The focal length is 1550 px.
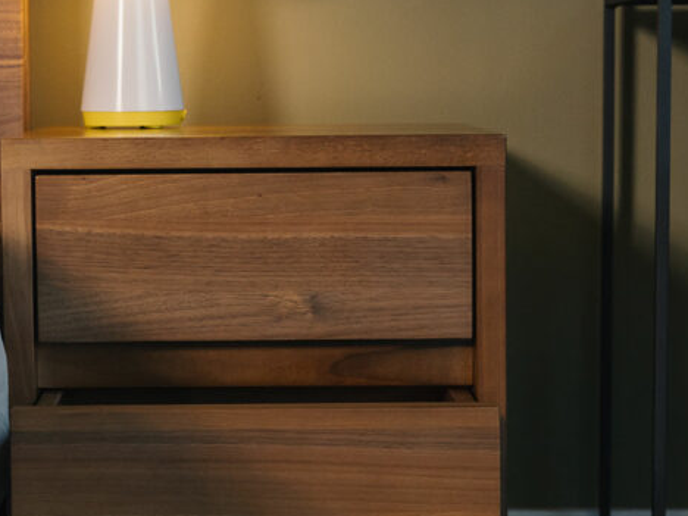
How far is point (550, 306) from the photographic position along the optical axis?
1.88 metres

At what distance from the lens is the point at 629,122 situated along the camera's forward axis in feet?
6.12

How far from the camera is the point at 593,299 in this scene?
189 centimetres

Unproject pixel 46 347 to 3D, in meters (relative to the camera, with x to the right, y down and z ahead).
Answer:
(-0.28, 0.08, 1.43)

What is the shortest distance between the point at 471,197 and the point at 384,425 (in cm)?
24

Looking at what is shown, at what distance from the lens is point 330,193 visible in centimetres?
141

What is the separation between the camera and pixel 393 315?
1.42 meters

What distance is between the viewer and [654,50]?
1.89 metres

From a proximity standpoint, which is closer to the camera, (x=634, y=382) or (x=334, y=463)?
(x=334, y=463)

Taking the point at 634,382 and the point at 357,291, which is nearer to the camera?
the point at 357,291

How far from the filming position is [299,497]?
1318mm

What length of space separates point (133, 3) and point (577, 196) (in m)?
0.59

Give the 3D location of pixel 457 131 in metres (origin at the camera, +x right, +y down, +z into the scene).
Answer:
(0.11, -0.12, 1.48)

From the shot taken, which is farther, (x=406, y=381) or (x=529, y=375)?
(x=529, y=375)

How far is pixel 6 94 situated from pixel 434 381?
24.6 inches

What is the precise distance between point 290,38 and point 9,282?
1.94 ft

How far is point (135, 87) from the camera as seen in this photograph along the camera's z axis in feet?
5.38

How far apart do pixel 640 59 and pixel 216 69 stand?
0.50 metres

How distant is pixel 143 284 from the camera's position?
4.60ft

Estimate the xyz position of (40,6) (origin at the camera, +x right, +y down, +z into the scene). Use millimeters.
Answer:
(-363, -300, 1833)

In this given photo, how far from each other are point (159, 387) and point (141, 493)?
0.80ft
